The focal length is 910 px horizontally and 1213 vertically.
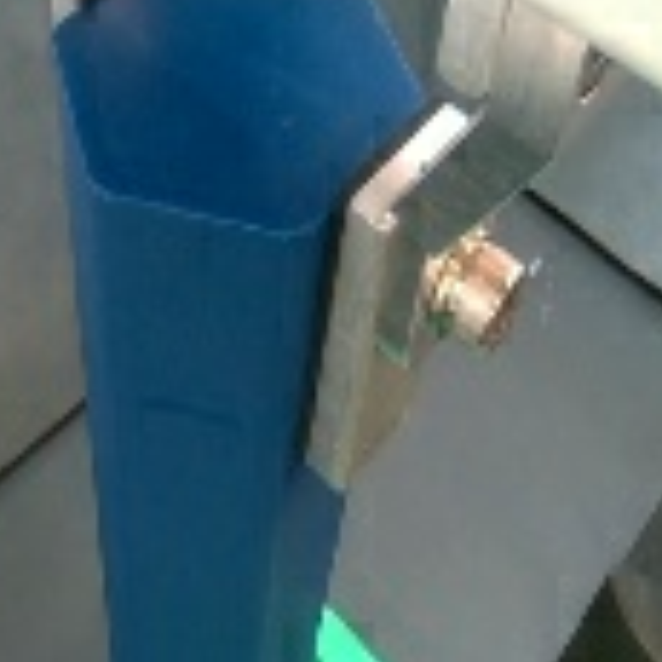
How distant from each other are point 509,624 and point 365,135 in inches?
14.23

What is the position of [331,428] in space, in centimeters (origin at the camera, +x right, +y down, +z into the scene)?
(0.0, 1.1, 13.3)

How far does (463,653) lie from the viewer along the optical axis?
0.441 metres

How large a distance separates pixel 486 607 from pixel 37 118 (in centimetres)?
29.2

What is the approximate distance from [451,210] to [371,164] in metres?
0.013

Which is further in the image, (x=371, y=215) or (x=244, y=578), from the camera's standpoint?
(x=244, y=578)

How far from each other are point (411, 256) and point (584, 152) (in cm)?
58.7

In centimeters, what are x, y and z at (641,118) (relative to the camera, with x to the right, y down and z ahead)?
(21.7, -11.1, 70.8)

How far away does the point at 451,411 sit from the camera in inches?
20.67

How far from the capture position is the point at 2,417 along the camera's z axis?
44.2 cm

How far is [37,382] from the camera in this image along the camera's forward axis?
456mm

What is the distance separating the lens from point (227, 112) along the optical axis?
0.414 ft

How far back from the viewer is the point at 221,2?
0.142 m

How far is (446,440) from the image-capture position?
1.682 feet

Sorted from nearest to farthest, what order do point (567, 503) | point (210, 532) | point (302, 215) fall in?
point (302, 215) → point (210, 532) → point (567, 503)

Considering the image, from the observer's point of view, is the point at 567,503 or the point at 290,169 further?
the point at 567,503

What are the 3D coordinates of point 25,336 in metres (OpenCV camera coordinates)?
(-0.156, 0.001, 0.451)

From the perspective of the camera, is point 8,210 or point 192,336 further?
point 8,210

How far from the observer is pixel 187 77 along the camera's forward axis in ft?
0.426

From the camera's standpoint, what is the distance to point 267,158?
4.78 inches

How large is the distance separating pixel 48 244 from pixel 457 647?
0.256m

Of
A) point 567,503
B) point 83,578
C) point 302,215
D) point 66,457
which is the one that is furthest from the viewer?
point 567,503

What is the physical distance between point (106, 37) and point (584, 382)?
46.1cm
